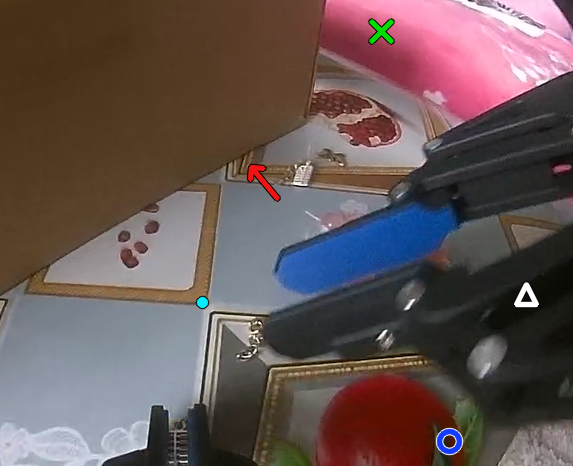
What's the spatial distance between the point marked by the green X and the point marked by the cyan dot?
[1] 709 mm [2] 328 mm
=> [2] 328 mm
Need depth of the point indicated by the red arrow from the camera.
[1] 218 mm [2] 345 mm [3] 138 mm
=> [1] 218 mm
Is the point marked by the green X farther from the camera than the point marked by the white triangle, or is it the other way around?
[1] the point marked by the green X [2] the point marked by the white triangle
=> [1] the point marked by the green X
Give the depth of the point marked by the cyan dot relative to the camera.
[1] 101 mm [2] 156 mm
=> [2] 156 mm
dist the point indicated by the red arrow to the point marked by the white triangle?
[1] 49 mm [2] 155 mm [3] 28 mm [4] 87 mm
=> [2] 155 mm
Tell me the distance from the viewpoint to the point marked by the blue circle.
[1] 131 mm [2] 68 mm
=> [1] 131 mm
